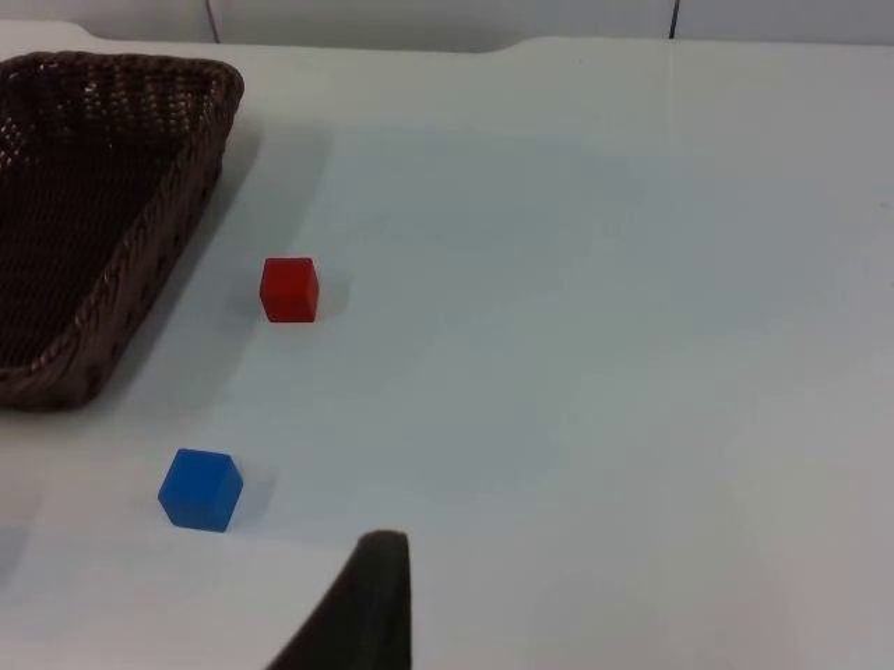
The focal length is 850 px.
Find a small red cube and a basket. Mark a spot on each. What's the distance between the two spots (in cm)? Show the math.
Small red cube: pixel (288, 288), depth ≈ 51.5 cm
Basket: pixel (97, 211), depth ≈ 59.4 cm
Offset in the image plane ≈ 15.7 cm
Depth offset = 59.4 − 51.5 = 7.9 cm
Distance = √(offset in the image plane² + depth offset²) = √(15.7² + 7.9²) = 17.6 cm
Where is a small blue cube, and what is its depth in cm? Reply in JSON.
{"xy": [201, 489], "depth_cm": 42.4}
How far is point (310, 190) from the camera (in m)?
0.617
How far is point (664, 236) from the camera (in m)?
0.573
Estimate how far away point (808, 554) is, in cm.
42.1
